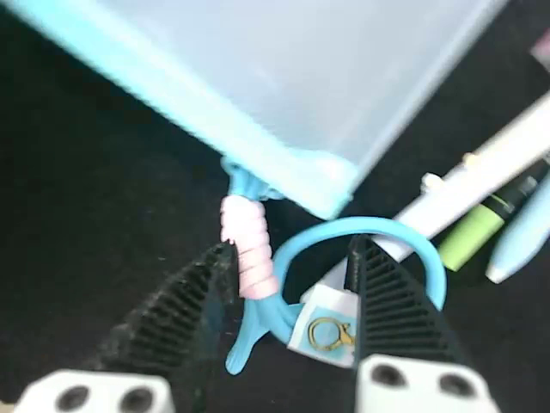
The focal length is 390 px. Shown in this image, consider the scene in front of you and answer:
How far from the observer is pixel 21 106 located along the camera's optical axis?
12.9cm

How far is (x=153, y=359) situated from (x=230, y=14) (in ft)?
0.337

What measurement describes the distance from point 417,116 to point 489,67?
29 millimetres

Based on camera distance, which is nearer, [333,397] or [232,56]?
[232,56]

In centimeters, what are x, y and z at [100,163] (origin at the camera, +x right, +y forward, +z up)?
(-5.9, 13.6, 1.4)

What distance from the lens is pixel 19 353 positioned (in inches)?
6.06

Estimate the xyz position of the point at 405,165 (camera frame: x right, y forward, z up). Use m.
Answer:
(0.050, 0.143, 0.014)

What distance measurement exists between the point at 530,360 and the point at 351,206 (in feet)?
0.370

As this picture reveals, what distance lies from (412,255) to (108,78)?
4.99 inches

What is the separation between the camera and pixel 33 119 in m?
0.130

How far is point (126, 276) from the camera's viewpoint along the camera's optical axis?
0.485 ft

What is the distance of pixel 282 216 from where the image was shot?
14.4 centimetres

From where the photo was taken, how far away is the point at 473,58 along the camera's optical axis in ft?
0.440

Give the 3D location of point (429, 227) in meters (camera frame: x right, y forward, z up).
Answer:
(0.055, 0.134, -0.008)

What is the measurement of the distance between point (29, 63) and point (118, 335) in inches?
3.74

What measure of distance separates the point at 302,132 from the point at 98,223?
0.080 m

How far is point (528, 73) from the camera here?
13.7cm

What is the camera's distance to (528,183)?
142 millimetres

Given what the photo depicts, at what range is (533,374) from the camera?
175 mm
